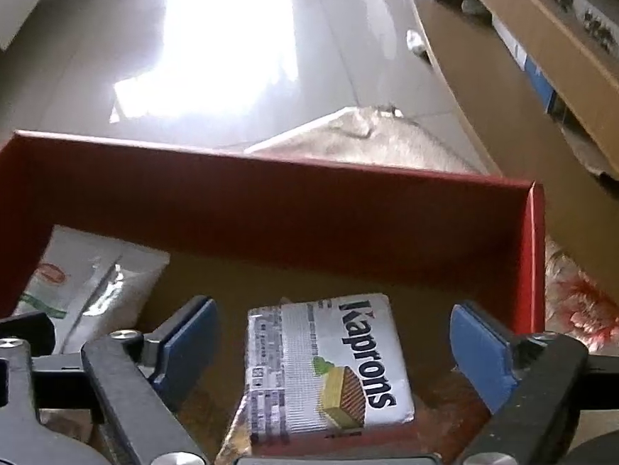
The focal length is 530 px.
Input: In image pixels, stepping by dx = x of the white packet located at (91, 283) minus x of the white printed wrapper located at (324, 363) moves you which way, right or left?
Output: left
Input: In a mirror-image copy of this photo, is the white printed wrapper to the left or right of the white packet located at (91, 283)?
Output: left
